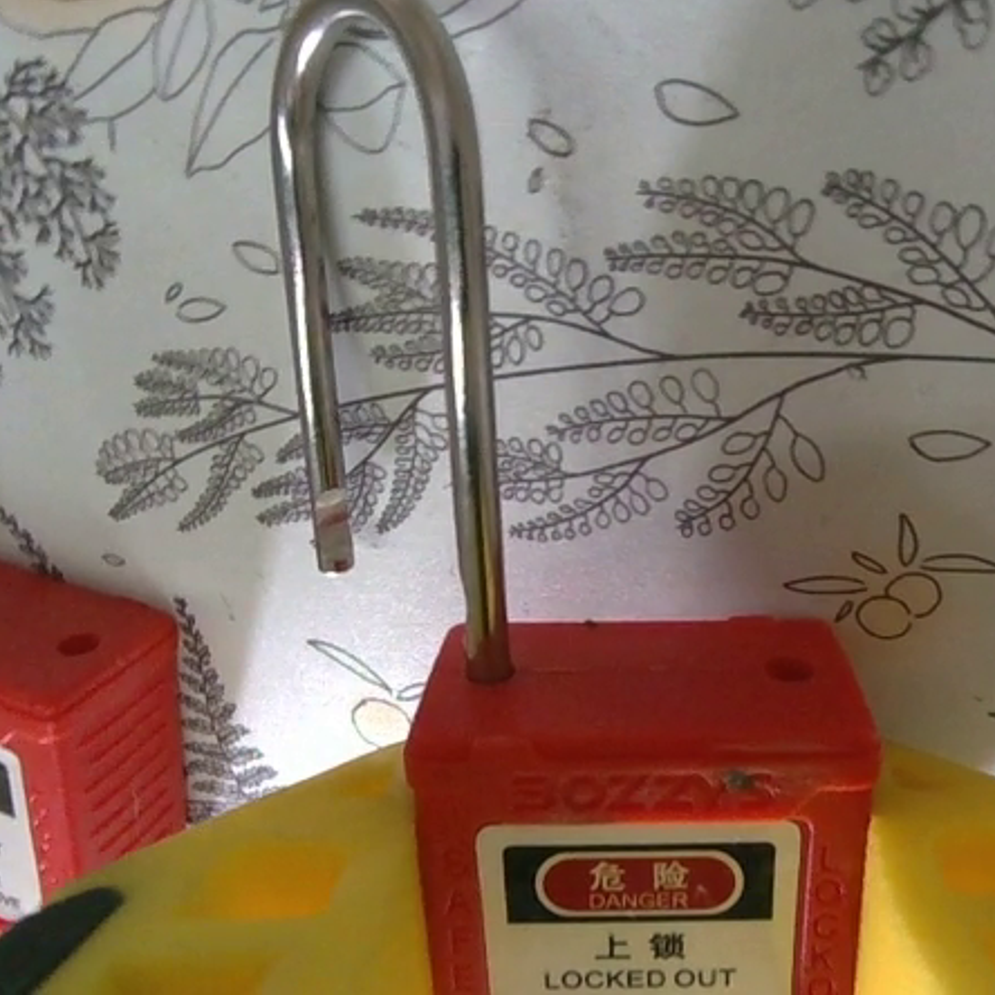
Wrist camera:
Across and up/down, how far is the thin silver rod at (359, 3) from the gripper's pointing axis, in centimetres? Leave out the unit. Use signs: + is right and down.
[-2.4, -7.5]

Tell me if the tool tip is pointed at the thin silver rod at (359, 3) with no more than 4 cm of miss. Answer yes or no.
no

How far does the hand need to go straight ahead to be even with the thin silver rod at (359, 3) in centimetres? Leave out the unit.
1.4

